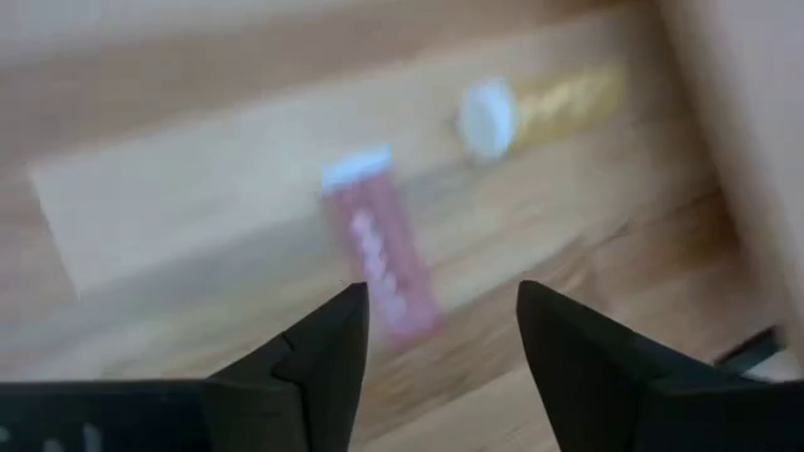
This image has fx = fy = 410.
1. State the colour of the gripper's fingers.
The gripper's fingers are black.
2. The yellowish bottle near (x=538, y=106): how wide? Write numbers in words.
One inch.
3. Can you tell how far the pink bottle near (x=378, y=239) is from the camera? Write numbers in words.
Six inches.
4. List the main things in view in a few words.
Two capped containers, wooden surface, gripper fingers.
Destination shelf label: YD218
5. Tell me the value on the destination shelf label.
The destination shelf label is YD218.
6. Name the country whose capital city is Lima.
Lima is the capital of Peru.
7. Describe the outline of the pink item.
The pink item has a long, narrow, roughly rectangular outline.
